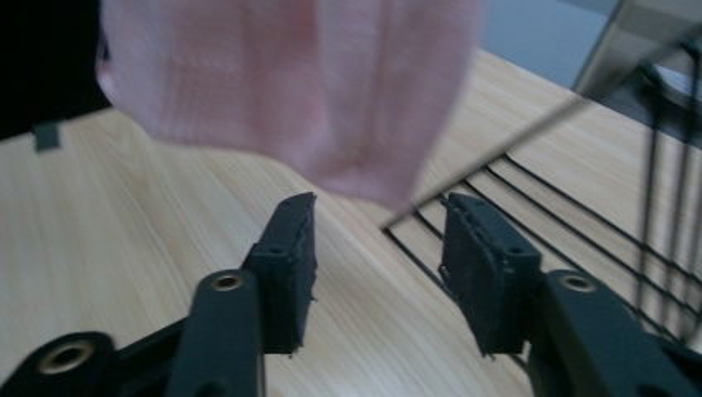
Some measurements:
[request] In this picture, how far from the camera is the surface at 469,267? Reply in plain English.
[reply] It's roughly 8cm from the lens.
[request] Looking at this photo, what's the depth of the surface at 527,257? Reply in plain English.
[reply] About 7cm.
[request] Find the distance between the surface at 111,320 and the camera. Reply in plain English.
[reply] Estimated at 23cm.
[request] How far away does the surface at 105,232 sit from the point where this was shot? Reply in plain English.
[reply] Roughly 28cm from the viewpoint.
